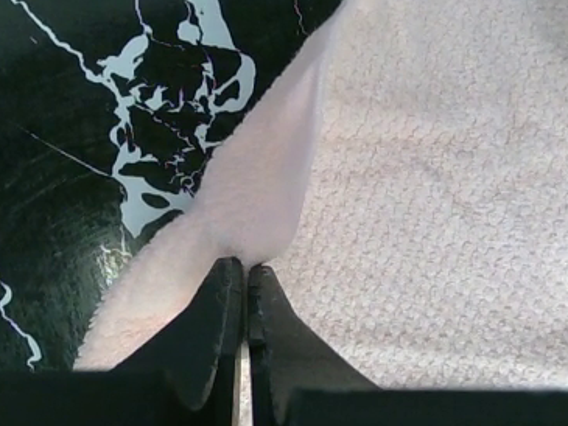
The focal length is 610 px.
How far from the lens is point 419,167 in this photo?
20.9 centimetres

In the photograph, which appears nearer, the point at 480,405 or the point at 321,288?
the point at 480,405

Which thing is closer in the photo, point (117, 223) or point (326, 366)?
point (326, 366)

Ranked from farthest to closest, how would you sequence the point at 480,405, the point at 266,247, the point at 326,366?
the point at 266,247 > the point at 326,366 > the point at 480,405

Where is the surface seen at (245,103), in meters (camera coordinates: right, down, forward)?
(-0.014, -0.038, 0.209)

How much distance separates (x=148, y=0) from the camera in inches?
7.96

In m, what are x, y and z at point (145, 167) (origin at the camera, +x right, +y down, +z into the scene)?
(-0.049, -0.016, 0.211)

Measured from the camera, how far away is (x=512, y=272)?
0.216 m

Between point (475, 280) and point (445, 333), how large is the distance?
0.070 feet

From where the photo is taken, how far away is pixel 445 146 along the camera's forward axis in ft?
0.681

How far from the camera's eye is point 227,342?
0.093 metres

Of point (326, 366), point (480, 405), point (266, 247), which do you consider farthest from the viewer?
point (266, 247)

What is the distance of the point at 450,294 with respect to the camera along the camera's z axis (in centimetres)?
21.6

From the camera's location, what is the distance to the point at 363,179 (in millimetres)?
209

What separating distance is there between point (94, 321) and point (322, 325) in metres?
0.081

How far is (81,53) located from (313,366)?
160mm

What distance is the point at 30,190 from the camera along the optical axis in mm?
211

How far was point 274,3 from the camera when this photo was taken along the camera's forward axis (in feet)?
0.668

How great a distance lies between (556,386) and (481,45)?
0.402ft

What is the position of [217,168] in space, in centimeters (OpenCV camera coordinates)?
(-2.3, -1.5, 20.4)

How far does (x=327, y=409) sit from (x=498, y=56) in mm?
195

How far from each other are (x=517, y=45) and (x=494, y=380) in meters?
0.116
